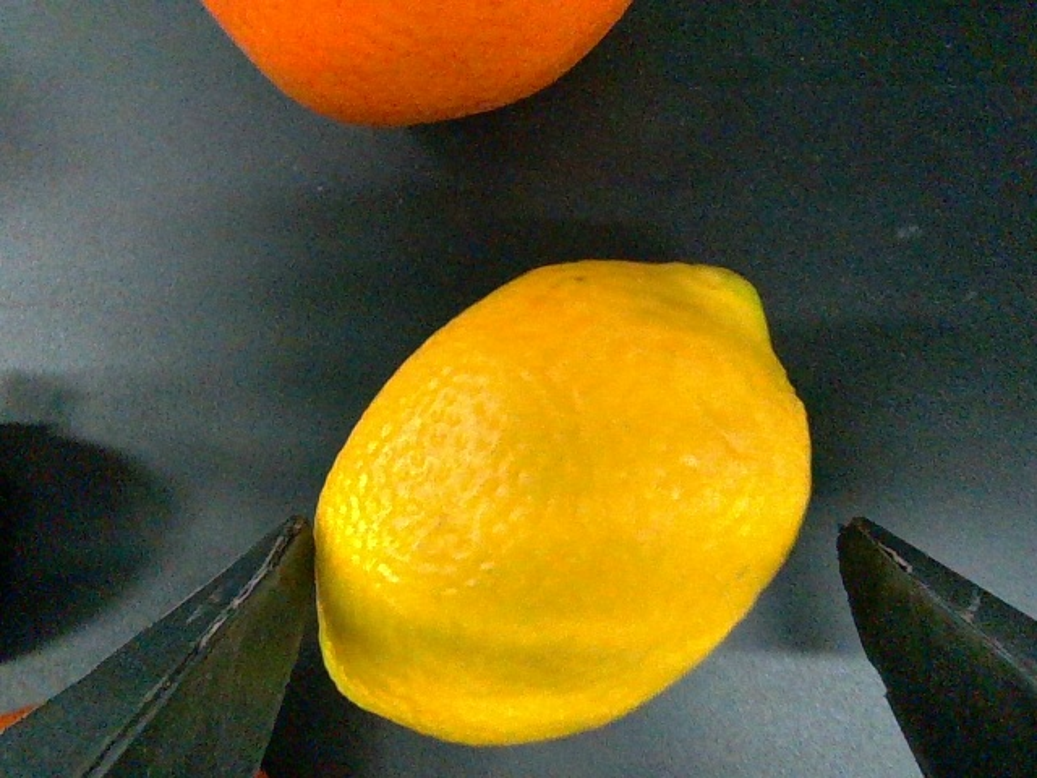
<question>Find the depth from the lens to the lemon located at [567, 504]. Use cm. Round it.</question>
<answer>8</answer>
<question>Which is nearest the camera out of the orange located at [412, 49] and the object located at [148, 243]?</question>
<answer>orange</answer>
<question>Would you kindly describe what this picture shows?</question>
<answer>A yellow lemon sits on a dark surface between two dark gripper fingers, with part of an orange, rounded fruit at the top edge.</answer>
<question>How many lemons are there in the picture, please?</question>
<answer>One lemon.</answer>
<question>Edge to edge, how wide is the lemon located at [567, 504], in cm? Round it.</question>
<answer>7</answer>
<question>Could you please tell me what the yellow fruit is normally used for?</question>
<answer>It is normally used to add a sour flavour to food and drinks.</answer>
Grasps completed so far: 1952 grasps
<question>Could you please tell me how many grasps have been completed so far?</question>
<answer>So far, 1952 grasps have been completed.</answer>
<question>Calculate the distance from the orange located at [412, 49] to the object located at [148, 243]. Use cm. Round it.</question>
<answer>10</answer>
